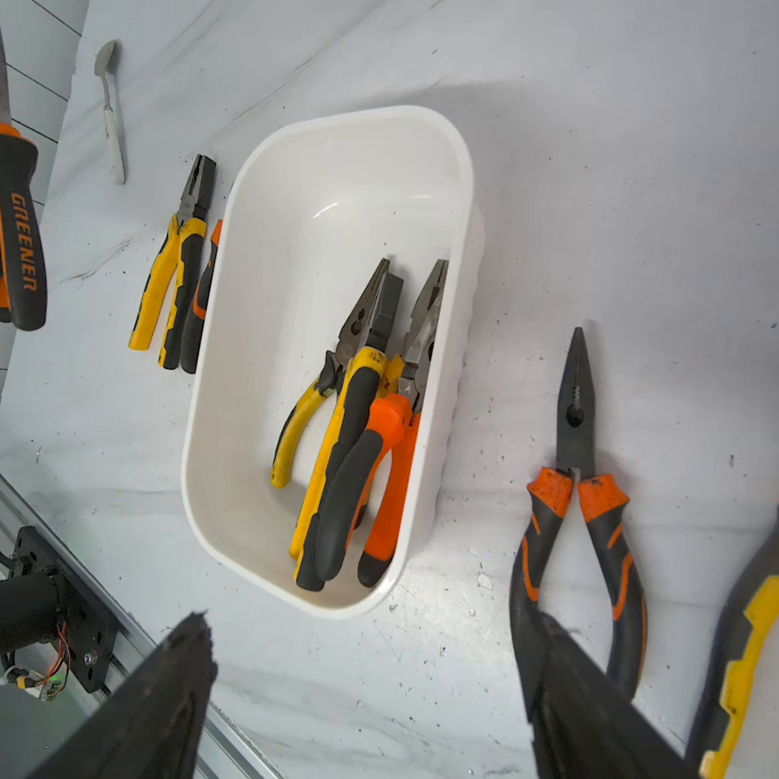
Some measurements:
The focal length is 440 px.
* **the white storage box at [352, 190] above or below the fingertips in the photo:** Above
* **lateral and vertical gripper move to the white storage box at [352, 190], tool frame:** Left 1.2 centimeters and up 6.9 centimeters
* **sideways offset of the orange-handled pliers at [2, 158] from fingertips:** Left 18.5 centimeters
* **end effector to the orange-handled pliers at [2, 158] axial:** 18.0 centimeters
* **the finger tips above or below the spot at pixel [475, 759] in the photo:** Above
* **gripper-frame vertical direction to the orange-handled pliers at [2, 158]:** Up
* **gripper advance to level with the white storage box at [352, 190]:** 25.6 centimeters
